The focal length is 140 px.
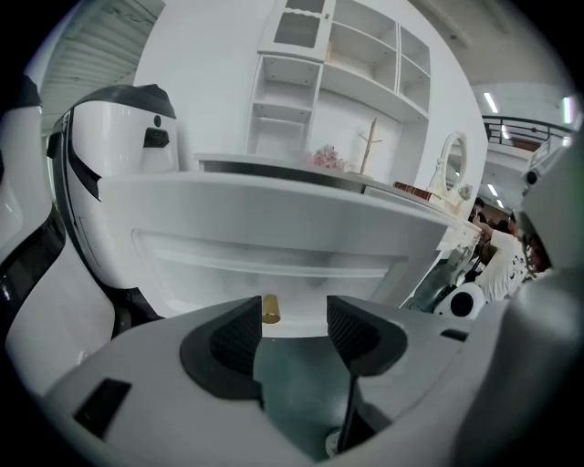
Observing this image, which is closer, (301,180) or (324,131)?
(301,180)

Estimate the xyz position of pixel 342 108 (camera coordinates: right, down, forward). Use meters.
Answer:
(0.304, -0.779, 0.667)

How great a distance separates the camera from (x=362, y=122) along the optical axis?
714 mm

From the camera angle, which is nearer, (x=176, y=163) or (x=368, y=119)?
(x=176, y=163)

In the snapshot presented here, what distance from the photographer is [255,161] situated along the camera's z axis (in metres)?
0.260

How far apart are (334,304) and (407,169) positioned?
1.079m

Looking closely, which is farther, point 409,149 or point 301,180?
point 409,149

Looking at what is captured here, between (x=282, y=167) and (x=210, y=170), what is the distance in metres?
0.169

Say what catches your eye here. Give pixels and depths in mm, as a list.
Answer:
- desk (273, 168): 277 mm

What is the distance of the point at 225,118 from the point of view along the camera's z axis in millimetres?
635

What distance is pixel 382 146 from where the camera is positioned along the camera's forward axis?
2.601ft

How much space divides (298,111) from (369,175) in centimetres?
65.4

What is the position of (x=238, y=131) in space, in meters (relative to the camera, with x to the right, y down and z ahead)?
(-0.332, -0.603, 0.682)

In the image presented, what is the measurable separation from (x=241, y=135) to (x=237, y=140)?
40mm

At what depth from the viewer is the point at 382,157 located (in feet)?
2.719

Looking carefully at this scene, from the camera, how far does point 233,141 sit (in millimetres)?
705

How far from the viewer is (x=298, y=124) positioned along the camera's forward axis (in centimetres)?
70.3

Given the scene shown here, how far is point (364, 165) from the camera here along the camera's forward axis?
2.423 feet
